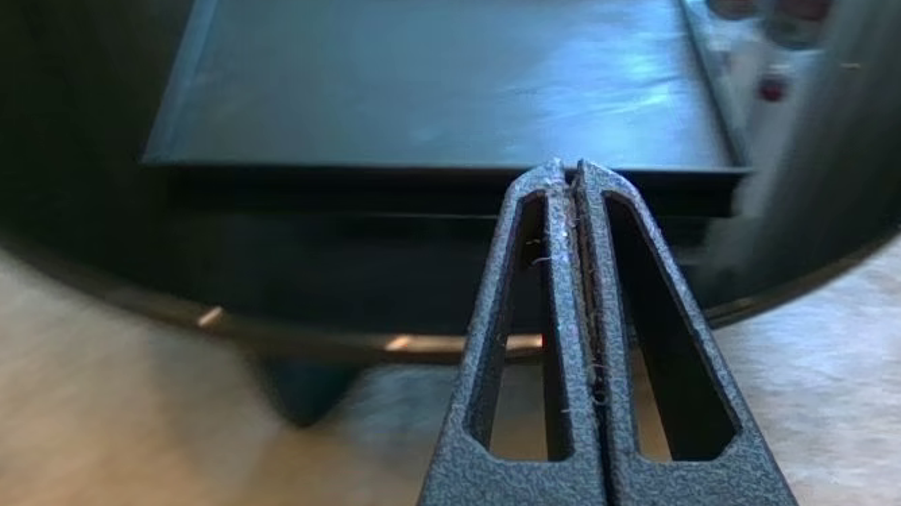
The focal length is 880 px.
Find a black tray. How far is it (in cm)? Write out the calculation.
Pixel: (389, 74)
Endpoints: (170, 77), (724, 92)
Size in the image = √((724 - 170)² + (92 - 77)²) = 554 px
Actual size ≈ 37.0 cm
Depth = focal length × actual size / size in the image = 880 × 37.0 / 554 = 58.8 cm
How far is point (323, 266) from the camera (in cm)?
47.7
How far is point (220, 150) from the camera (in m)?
0.535
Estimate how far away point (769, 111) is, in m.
0.595
